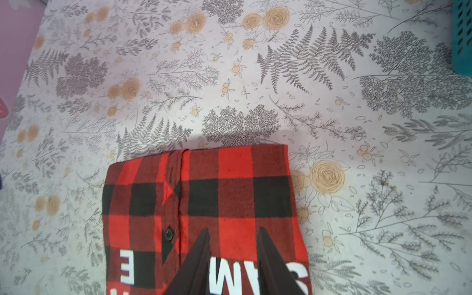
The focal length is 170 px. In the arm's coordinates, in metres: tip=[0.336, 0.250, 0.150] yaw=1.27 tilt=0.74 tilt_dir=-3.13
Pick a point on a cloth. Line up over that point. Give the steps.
Cloth: at (172, 194)
Spot straight below the gripper: (253, 212)
Offset right in the image ≈ -0.100 m
Offset up in the image ≈ 0.018 m
Image right, in the arm's axes = (cos(yaw), sin(yaw)) = (cos(1.27), sin(1.27)) = (0.296, 0.955)
Image up, in the arm's axes = (-sin(yaw), cos(yaw)) = (-0.955, 0.296)
Move = offset right × image right + offset up × image up = -0.100 × (0.296, 0.955) + 0.018 × (-0.955, 0.296) = (-0.047, -0.090) m
Goal = tip + move = (0.336, 0.250) + (-0.047, -0.090) = (0.289, 0.160) m
Distance to move = √((-0.047)² + (-0.090)²) = 0.102 m
Lined up before the move (within 0.02 m)? 0.102 ≥ 0.02, so no
